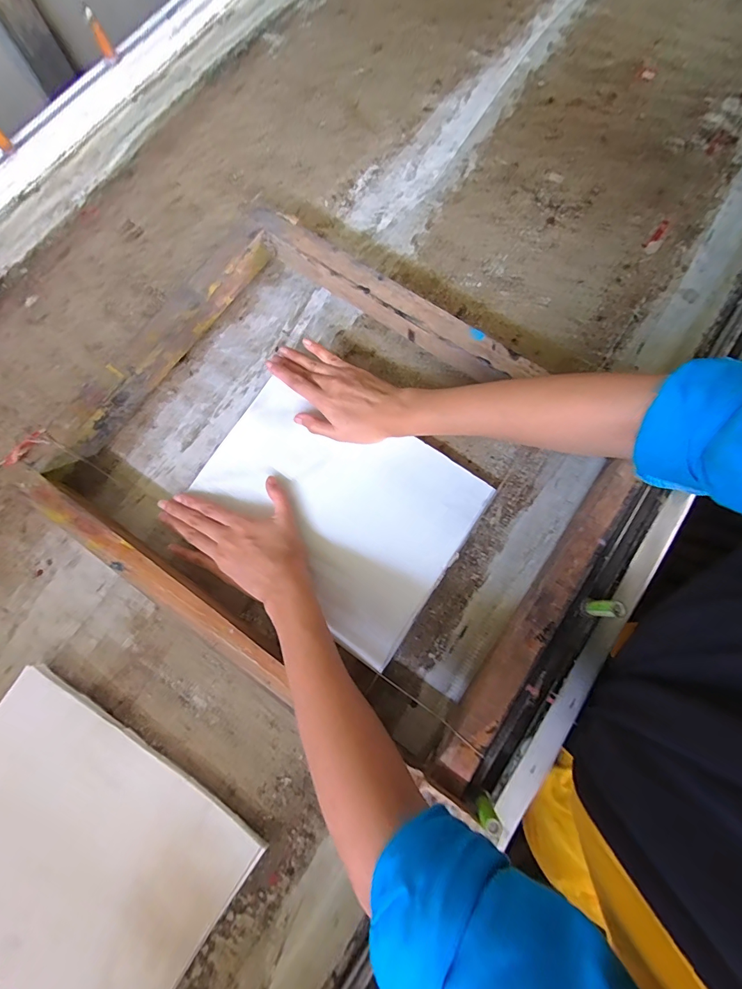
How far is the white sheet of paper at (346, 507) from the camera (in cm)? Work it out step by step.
Edges: (225, 437), (439, 581)
Physical size ≈ 26.8 cm
Size in the image = √((439 - 225)² + (581 - 437)²) = 258 px
Focal length ≈ 420 px
Depth = focal length × physical size / size in the image = 420 × 26.8 / 258 = 43.6 cm
